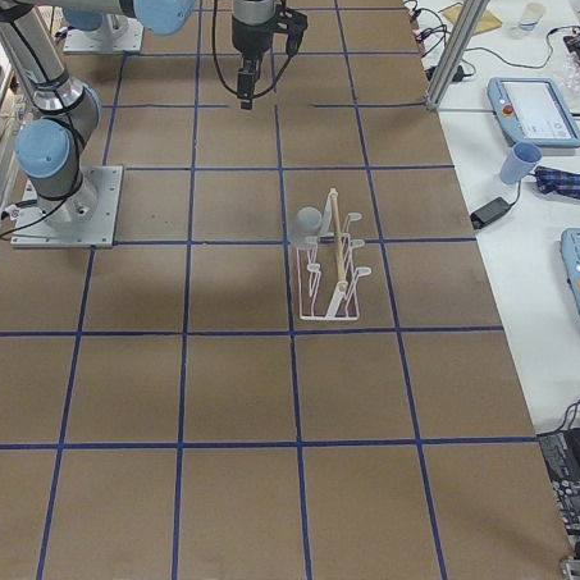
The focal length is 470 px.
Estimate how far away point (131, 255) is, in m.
1.16
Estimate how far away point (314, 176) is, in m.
1.28
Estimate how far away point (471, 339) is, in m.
1.05
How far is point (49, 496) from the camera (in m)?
0.90
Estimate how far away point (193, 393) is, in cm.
99.7
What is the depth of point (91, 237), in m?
1.18
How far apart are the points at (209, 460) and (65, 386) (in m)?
0.34
